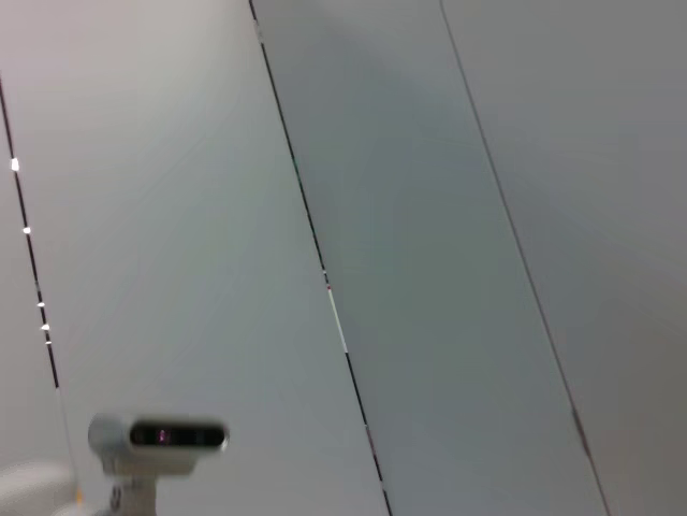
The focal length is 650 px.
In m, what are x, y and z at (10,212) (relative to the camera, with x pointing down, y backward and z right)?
(-0.063, -0.875, -0.454)

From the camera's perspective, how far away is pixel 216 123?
3.439ft

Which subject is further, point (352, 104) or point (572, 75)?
point (352, 104)

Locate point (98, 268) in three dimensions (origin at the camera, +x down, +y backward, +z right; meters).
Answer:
(0.012, -0.900, -0.347)

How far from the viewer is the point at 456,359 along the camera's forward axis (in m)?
0.80

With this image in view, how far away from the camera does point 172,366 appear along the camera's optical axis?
90.3cm

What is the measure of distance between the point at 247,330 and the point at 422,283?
0.936ft

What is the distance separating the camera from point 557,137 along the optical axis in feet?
2.07

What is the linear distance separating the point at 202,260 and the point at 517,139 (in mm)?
506

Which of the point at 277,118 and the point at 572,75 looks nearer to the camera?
the point at 572,75

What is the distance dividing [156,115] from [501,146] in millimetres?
565

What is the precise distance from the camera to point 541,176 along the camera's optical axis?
65.3 cm

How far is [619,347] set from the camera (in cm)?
60.2

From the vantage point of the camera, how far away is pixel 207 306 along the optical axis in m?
0.95

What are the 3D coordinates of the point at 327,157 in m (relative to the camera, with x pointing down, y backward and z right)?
(-0.157, -1.003, -0.035)

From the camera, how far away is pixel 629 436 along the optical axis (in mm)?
607

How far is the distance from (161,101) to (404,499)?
702 mm

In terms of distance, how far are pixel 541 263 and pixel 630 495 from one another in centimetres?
23.2

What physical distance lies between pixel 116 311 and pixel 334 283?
32.7 cm

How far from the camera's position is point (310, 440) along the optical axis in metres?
0.96

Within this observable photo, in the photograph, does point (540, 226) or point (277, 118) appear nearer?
point (540, 226)

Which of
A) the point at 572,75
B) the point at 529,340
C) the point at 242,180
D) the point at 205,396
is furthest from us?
the point at 242,180

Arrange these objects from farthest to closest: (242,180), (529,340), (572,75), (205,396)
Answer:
(242,180) > (205,396) > (529,340) > (572,75)
